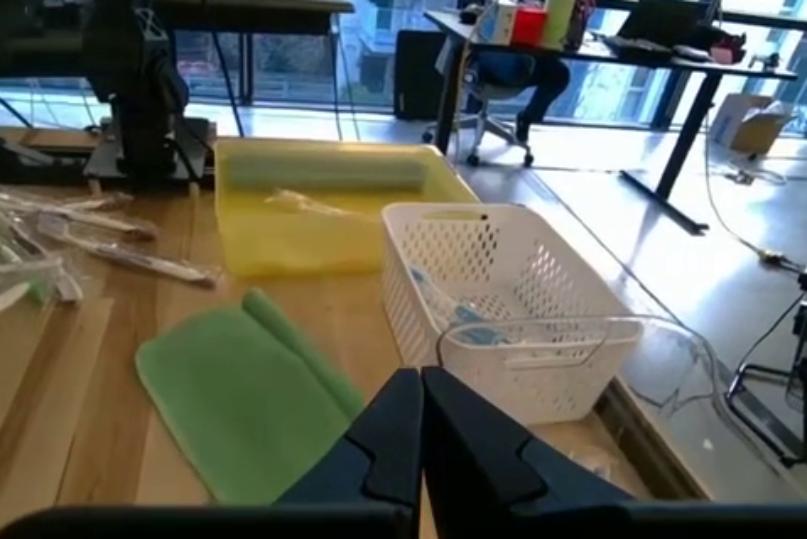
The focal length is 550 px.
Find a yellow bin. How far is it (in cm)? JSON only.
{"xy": [303, 190], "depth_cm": 65.0}
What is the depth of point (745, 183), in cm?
349.3
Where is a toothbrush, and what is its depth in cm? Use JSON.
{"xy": [2, 301], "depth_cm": 41.1}
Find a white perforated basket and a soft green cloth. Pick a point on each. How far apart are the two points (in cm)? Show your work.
White perforated basket: pixel (505, 269), depth ≈ 51.9 cm
Soft green cloth: pixel (257, 404), depth ≈ 36.5 cm
Gap in the image plane ≈ 22.4 cm
Depth gap = 51.9 - 36.5 = 15.4 cm
Straight-line distance = √(gap in the image plane² + depth gap²) = √(22.4² + 15.4²) = 27.2 cm
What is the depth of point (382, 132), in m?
3.303
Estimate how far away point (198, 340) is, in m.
0.413
